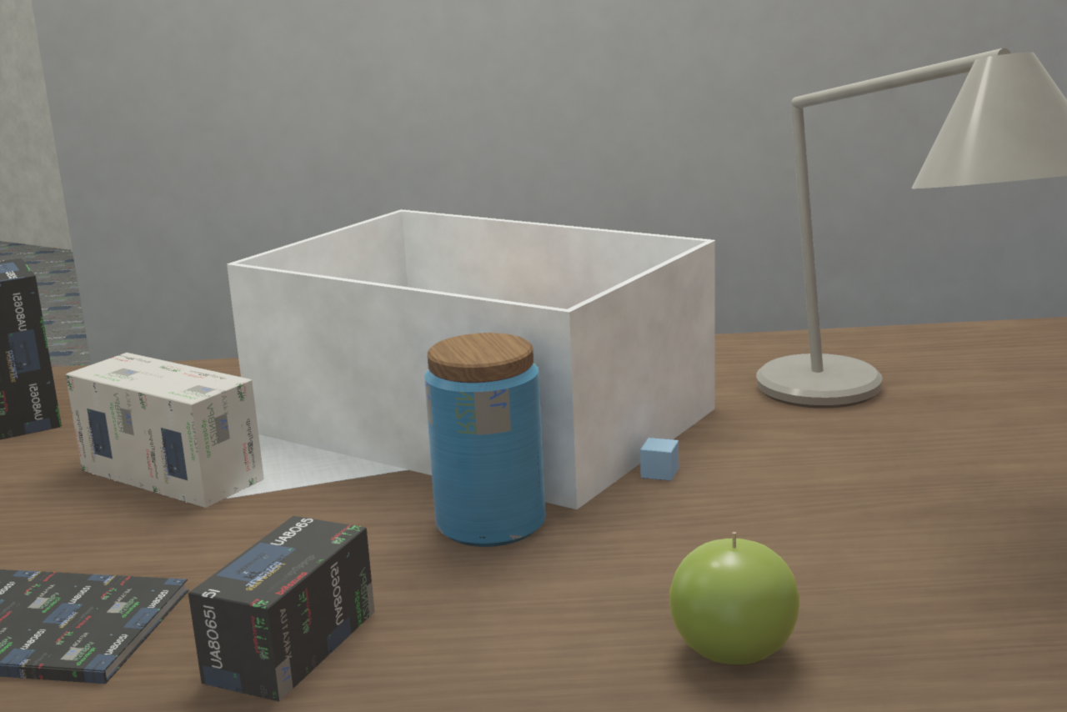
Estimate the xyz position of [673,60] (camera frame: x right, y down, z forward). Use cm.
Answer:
(17.8, -37.7, 162.7)

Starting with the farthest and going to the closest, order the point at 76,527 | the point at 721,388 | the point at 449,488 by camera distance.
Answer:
the point at 721,388, the point at 76,527, the point at 449,488

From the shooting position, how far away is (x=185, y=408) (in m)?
1.063

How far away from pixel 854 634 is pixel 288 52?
108.9cm

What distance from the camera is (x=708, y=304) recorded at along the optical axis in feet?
3.967

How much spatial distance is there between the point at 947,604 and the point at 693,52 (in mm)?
934

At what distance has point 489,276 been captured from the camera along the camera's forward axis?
1.356 m

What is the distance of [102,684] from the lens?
834 millimetres

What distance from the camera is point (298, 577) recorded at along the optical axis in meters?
0.819

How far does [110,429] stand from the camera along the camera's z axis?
44.62 inches

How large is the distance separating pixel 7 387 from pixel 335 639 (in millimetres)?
575

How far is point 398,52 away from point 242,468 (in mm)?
702

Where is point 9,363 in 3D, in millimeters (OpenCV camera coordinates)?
(-514, 8, 1251)

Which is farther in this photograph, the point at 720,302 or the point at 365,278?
the point at 720,302

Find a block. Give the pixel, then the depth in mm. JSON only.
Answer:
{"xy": [659, 458], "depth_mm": 1095}

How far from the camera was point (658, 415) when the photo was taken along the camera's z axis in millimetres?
1153

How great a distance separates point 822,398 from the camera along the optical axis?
1237 mm

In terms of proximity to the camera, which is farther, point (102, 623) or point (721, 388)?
point (721, 388)

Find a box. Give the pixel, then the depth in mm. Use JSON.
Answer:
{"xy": [167, 428], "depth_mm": 1085}
